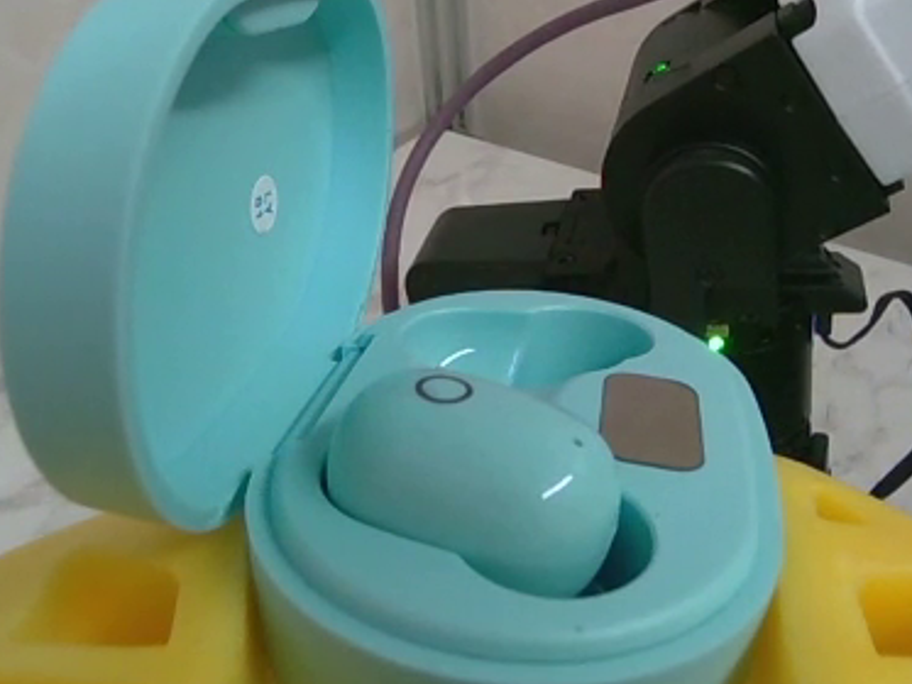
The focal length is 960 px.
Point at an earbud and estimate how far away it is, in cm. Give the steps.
Pixel: (460, 465)
Edge pixels: (344, 413), (614, 534)
Size in the image = √((614 - 344)² + (534 - 413)²) = 296 px
Physical size ≈ 2.1 cm
Depth = focal length · physical size / size in the image = 960 · 2.1 / 296 = 6.8 cm
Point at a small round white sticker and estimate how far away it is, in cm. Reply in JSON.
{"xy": [265, 201], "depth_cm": 8.8}
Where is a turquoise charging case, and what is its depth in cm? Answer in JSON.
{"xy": [201, 184], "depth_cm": 7.7}
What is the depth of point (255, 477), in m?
0.072
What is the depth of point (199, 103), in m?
0.075
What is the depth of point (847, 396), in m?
0.557
